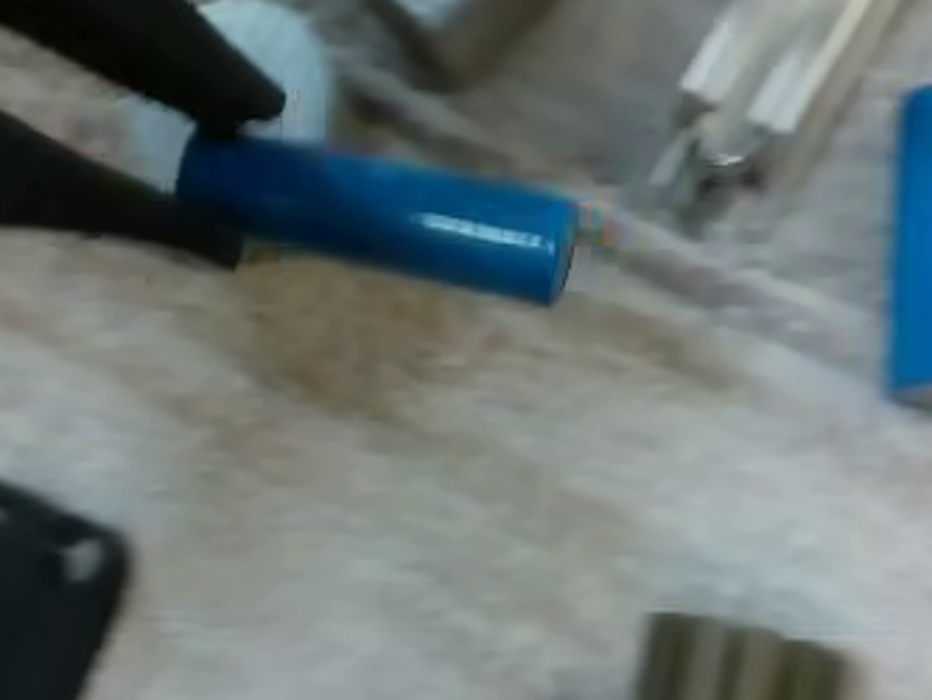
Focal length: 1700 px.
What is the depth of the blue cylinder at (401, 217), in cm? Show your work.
Physical size ≈ 6.6 cm
Edges: (179, 170), (571, 254)
Size in the image = √((571 - 179)² + (254 - 170)²) = 401 px
Depth = focal length × physical size / size in the image = 1700 × 6.6 / 401 = 28.0 cm
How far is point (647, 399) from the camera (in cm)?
36.9
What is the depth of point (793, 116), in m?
0.348
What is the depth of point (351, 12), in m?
0.405
